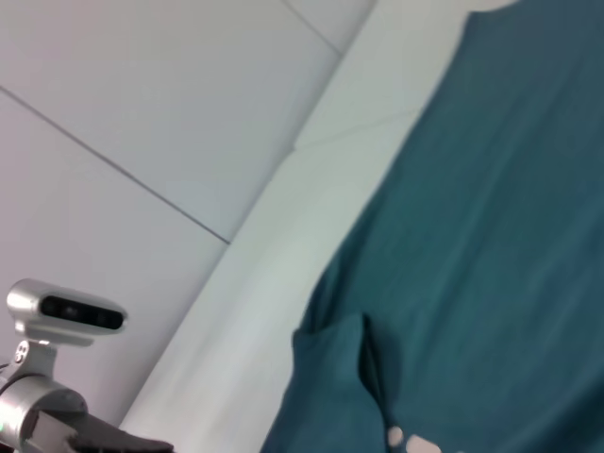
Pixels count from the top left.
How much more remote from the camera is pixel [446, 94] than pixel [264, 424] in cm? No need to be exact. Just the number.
9

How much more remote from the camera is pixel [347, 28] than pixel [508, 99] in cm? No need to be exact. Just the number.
57

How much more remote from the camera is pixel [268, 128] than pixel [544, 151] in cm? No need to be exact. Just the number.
58

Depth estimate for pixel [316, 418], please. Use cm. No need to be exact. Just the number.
46

